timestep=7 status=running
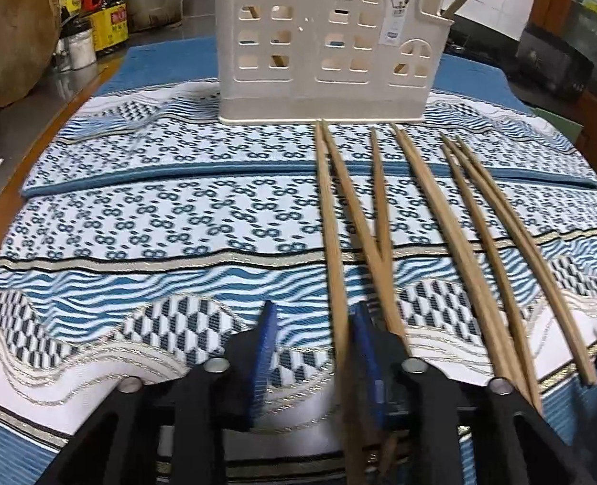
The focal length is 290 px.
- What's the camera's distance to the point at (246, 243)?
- around 0.152 m
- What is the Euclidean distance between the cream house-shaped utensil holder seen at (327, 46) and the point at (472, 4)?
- around 1.232 m
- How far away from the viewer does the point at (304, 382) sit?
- around 0.112 m
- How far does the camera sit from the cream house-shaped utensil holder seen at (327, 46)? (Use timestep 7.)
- around 0.177 m
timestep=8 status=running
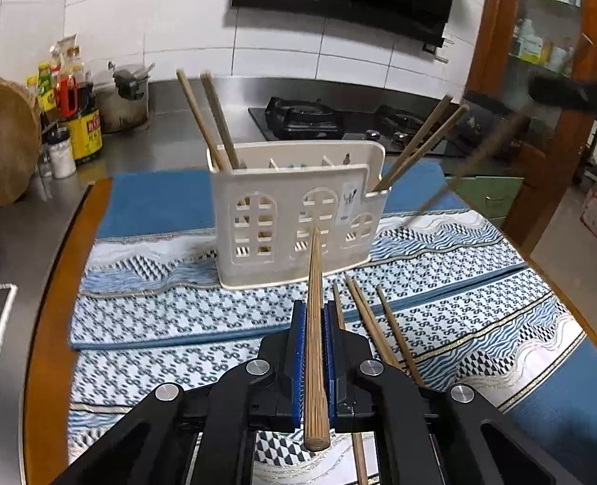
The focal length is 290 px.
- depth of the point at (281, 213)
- around 0.274 m
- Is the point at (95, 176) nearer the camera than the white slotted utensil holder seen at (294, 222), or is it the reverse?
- the white slotted utensil holder seen at (294, 222)
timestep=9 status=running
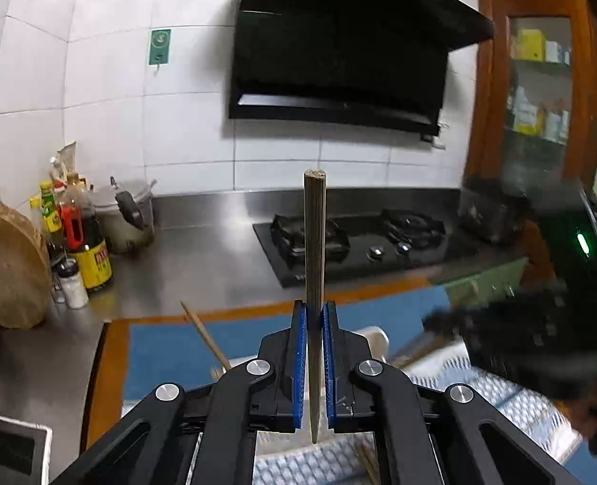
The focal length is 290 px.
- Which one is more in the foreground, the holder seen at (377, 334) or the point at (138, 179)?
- the holder seen at (377, 334)
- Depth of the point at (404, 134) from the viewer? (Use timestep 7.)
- around 0.222 m
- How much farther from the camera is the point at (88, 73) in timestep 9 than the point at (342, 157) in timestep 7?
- 0.497 m
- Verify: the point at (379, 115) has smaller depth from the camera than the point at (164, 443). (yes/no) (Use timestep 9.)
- no
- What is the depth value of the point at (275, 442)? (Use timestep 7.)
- around 0.095 m
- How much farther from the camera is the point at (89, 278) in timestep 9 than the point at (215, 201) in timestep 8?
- 0.334 m
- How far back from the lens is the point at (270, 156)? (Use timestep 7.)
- around 0.193 m
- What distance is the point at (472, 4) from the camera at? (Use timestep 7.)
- around 0.751 m
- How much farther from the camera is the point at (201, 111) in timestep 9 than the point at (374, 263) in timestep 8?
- 0.519 m
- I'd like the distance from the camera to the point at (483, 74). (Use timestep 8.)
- around 1.105 m
